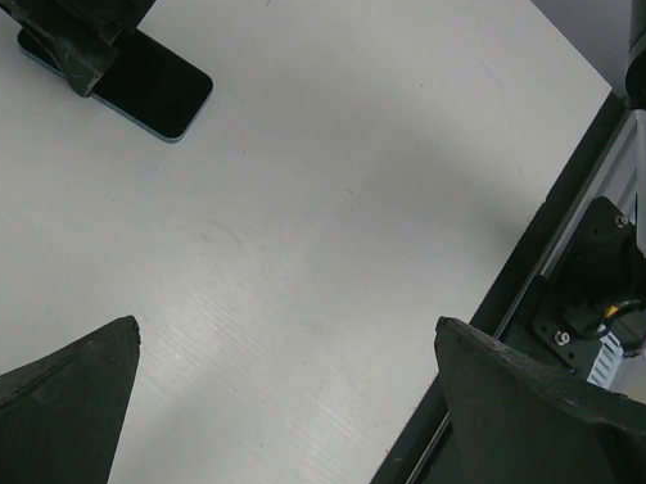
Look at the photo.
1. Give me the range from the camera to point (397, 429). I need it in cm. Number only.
42
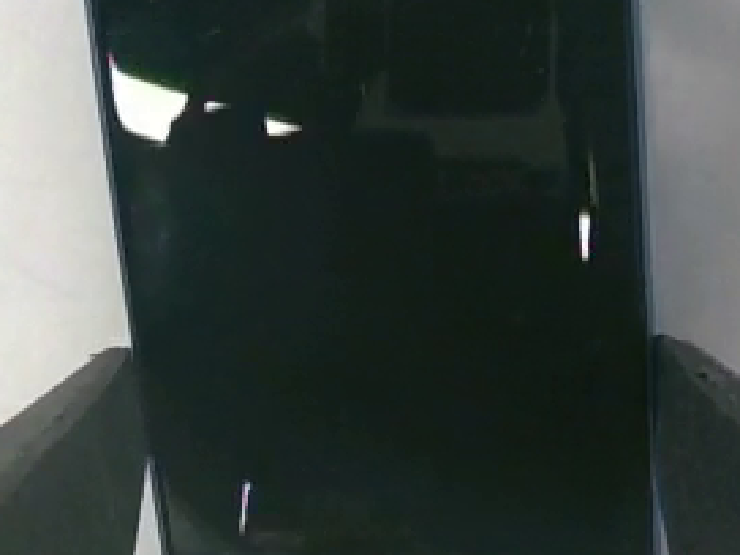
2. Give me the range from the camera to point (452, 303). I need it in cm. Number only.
14
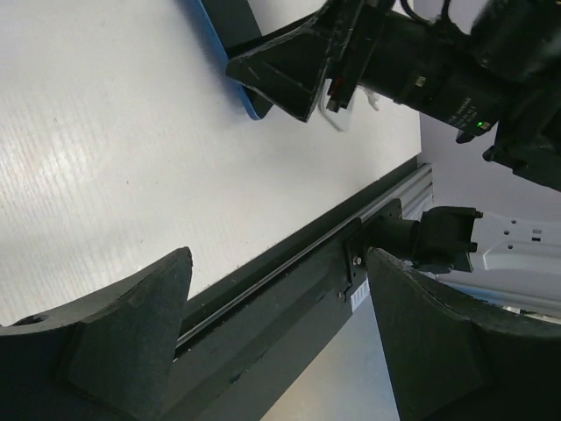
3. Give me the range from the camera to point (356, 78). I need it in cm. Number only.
24
